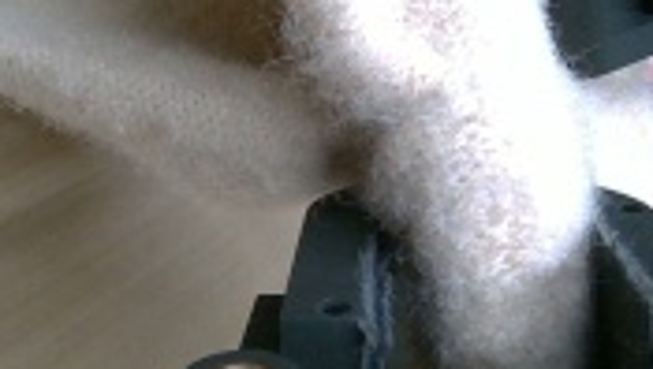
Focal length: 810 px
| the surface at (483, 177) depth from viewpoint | 0.08 m |
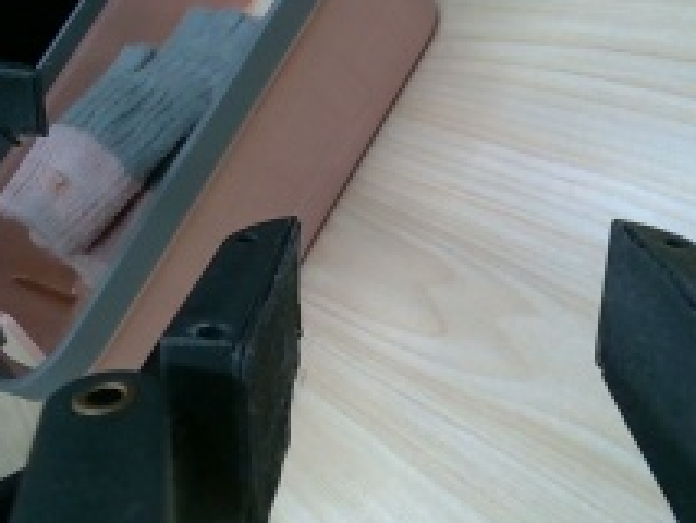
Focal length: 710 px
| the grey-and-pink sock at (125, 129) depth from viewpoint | 0.35 m |
